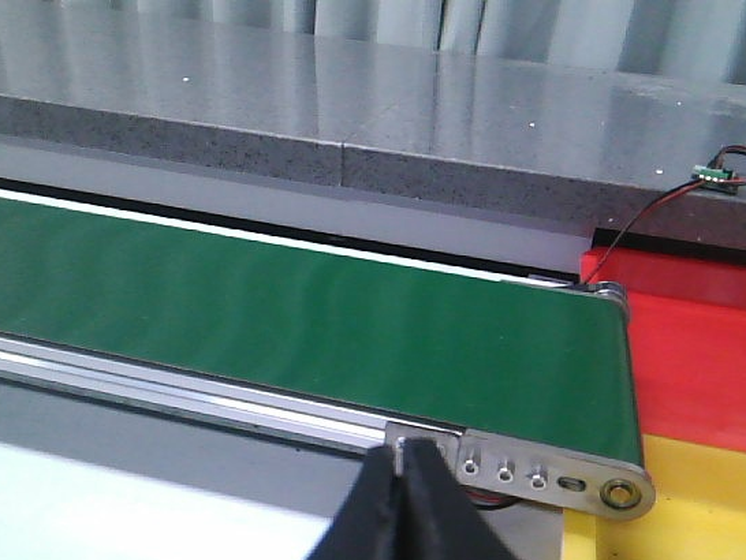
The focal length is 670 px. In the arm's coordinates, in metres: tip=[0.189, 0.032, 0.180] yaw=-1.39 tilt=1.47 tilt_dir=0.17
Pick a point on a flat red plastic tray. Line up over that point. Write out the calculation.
Flat red plastic tray: at (728, 355)
Spot straight below the gripper: below the image
Error right in the image ~ 0.246 m
Error up in the image ~ 0.338 m
Image right, in the arm's axes = (cos(yaw), sin(yaw)) = (cos(-1.39), sin(-1.39)) = (0.180, -0.984)
Image up, in the arm's axes = (-sin(yaw), cos(yaw)) = (0.984, 0.180)
Move = error right * image right + error up * image up = 0.246 * (0.180, -0.984) + 0.338 * (0.984, 0.180) = (0.377, -0.181) m
Target = tip + move = (0.189, 0.032) + (0.377, -0.181) = (0.566, -0.149) m
Distance to move = sqrt(0.377**2 + (-0.181)**2) = 0.418 m
Lined up before moving (within 0.02 m)? 0.418 >= 0.02, so no
